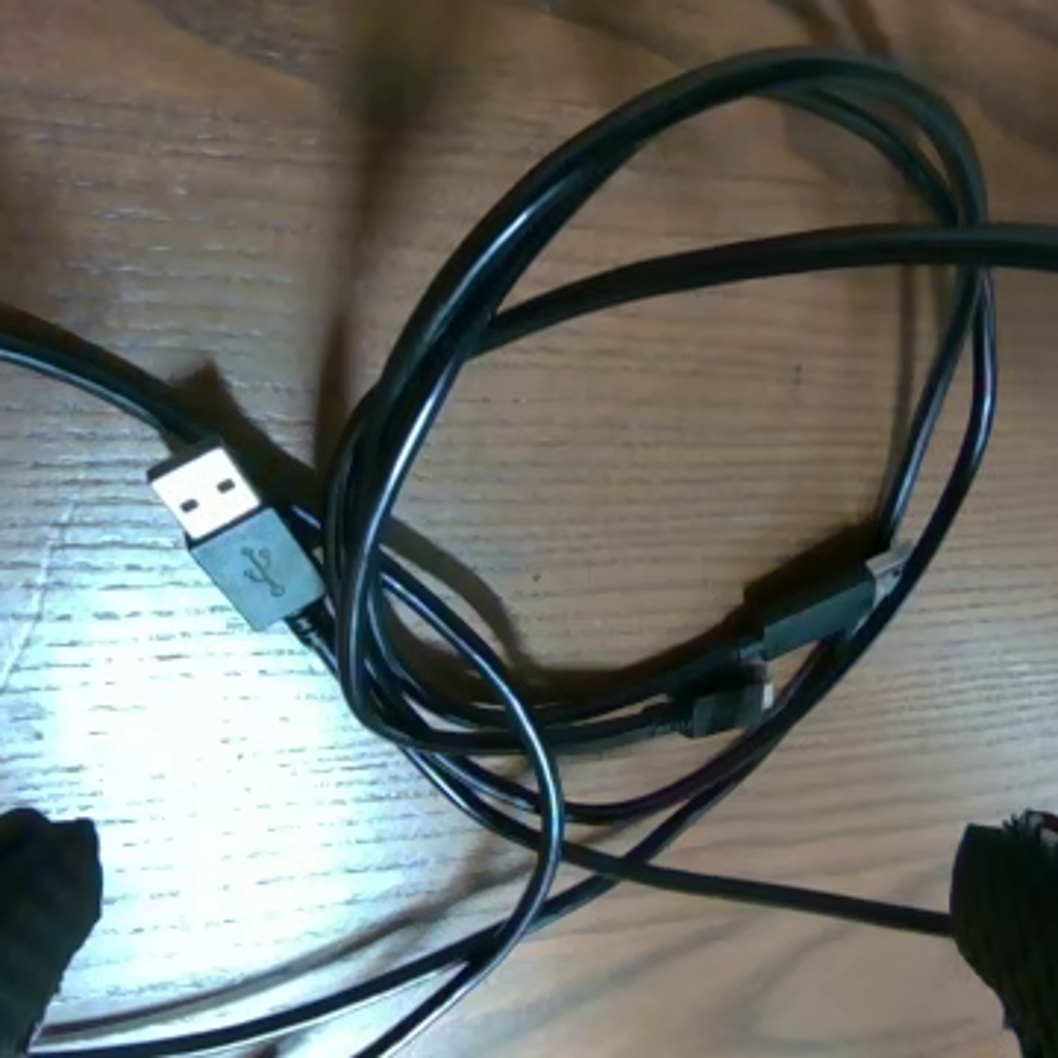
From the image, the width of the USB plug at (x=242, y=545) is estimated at 0.014 metres.
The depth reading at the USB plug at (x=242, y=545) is 0.148 metres.
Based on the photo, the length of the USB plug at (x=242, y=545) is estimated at 0.031 metres.
